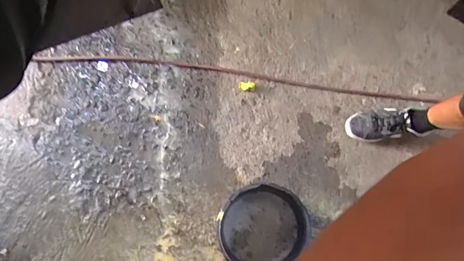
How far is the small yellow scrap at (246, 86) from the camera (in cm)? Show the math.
Opposite edges: (238, 86), (255, 86)
True span ≈ 6.1 cm
Span in pixels = 255 − 238 = 17 px
Focal length ≈ 330 px
Depth = focal length × true span ÷ span in pixels = 330 × 6.1 ÷ 17 = 118.4 cm
